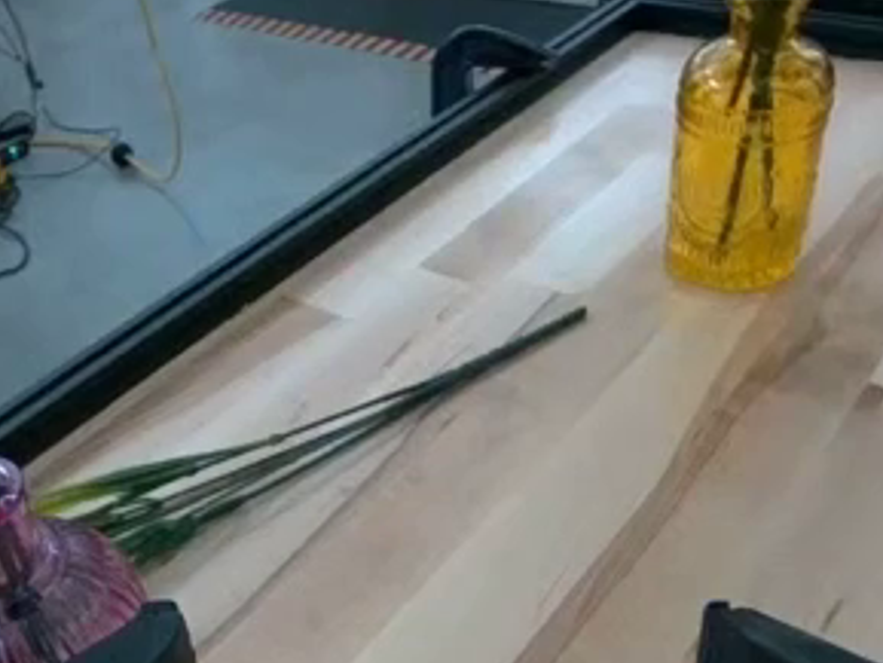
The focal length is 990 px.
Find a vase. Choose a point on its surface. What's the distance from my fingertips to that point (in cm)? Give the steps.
Where the fingertips would meet: at (454, 646), depth ~ 11.0 cm
Vase: at (759, 77), depth ~ 41.0 cm
Forward = object depth - fingertip depth = 41.0 - 11.0 = 30.0 cm
Right of the fingertips ~ 15.5 cm
Down from the fingertips ~ -18.4 cm
Total distance = sqrt(forward**2 + right**2 + down**2) = sqrt(30.0**2 + 15.5**2 + (-18.4)**2) = 38.5 cm
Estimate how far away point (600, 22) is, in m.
0.69
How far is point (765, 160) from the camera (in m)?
0.42
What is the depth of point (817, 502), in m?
0.36
